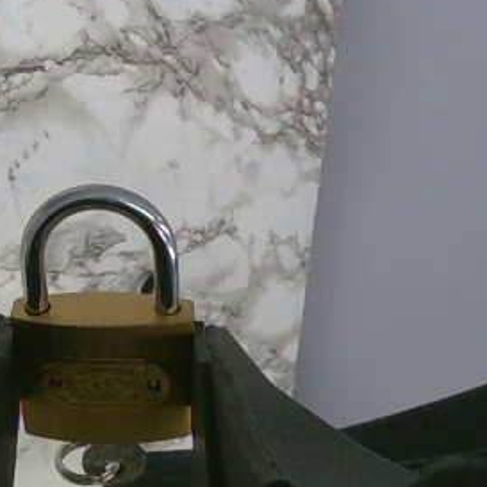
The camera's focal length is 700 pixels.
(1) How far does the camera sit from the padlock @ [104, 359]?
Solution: 13.5 cm.
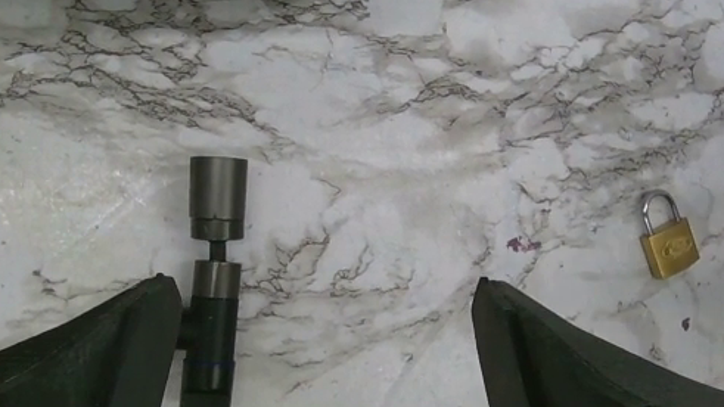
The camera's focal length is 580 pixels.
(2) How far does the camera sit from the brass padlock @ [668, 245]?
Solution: 38.8 cm.
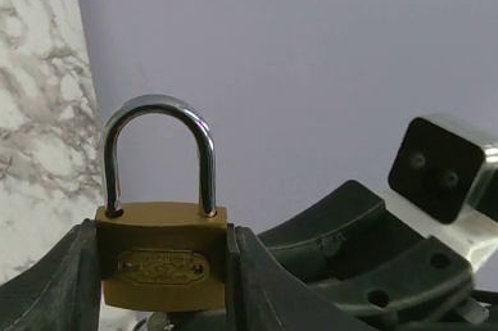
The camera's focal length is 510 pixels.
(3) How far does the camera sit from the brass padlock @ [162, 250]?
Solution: 13.9 cm.
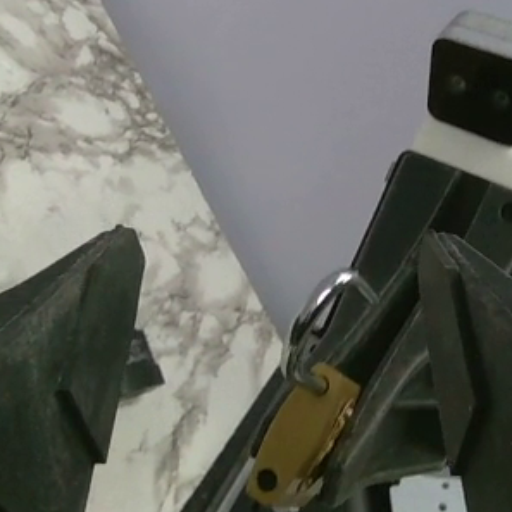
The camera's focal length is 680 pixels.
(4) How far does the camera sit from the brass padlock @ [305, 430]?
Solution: 17.2 cm.
